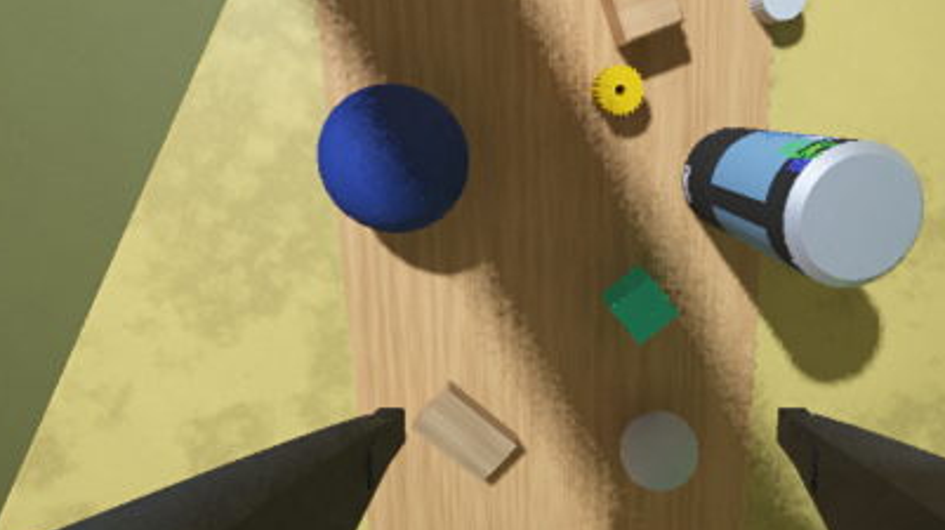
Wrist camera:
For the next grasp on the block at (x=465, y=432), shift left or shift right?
left
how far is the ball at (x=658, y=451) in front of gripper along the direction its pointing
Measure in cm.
That'd be 20.0 cm.
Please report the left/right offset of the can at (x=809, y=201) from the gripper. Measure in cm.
Maybe 7.5 cm to the right.
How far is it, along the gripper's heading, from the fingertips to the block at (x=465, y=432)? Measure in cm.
20.7 cm from the fingertips.
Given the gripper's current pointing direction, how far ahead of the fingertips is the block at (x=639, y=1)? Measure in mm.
It's 183 mm.
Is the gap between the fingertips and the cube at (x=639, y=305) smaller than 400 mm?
yes
